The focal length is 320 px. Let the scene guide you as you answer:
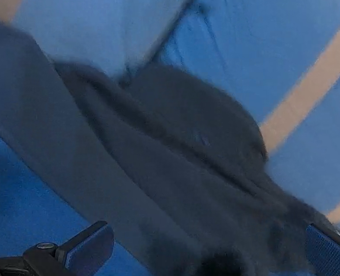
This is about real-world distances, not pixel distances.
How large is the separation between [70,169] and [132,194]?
65 millimetres

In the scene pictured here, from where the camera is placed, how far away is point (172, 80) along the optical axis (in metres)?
0.36

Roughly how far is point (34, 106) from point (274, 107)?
291mm

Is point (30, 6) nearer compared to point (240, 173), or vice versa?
point (30, 6)

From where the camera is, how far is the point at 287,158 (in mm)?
430

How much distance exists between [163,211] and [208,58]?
7.46 inches

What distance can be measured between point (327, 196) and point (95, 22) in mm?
427

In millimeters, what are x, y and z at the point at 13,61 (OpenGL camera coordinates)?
(-134, 66, -243)

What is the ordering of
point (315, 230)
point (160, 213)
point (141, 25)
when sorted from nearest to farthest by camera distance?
point (315, 230)
point (160, 213)
point (141, 25)

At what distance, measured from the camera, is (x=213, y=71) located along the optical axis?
1.246 feet

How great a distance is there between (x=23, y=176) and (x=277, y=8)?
330mm

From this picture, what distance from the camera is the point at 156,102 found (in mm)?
347

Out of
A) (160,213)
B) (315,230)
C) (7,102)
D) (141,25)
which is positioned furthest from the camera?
(141,25)

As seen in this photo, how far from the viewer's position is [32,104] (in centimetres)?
23.3

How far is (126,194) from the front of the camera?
0.28 metres

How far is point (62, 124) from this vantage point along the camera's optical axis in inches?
9.95

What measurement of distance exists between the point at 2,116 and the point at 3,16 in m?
0.18

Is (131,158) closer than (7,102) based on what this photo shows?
No

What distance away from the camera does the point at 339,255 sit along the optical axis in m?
0.10

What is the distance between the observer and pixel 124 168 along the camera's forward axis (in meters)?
0.29

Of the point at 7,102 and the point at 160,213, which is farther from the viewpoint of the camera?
the point at 160,213

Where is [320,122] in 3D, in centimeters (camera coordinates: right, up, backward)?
(20.7, 2.4, -40.8)

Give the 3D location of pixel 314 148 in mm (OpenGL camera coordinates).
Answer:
(206, -13, -425)
